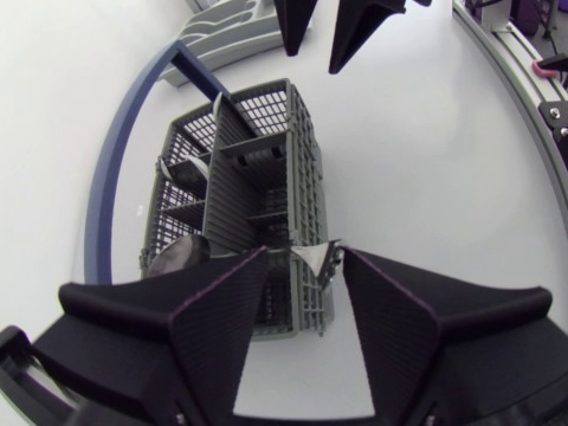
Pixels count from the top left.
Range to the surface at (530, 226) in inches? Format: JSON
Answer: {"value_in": 7.7}
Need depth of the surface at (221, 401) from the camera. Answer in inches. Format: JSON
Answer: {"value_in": 2.6}
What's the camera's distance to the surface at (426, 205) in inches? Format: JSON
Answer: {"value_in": 10.0}
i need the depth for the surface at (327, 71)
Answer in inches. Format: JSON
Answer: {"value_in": 14.8}
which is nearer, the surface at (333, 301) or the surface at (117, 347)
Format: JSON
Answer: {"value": "surface at (117, 347)"}
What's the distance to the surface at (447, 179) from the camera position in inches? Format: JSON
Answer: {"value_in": 10.0}
